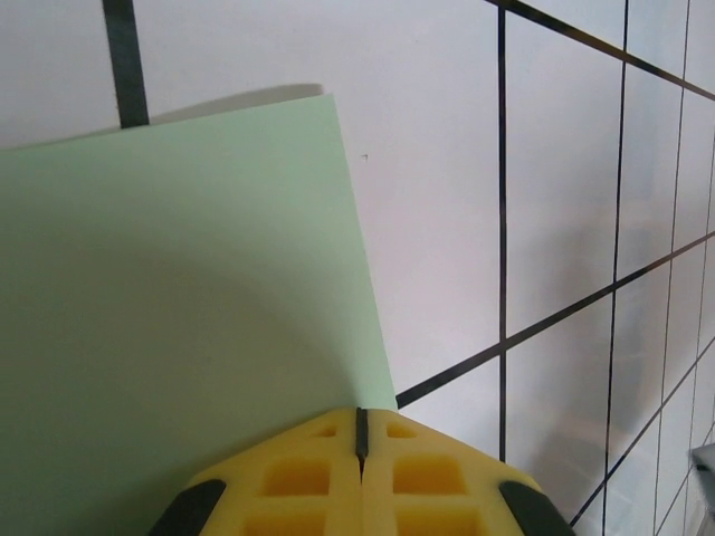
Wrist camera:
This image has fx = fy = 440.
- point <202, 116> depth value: 69 millimetres
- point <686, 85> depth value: 258 millimetres
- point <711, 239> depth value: 349 millimetres
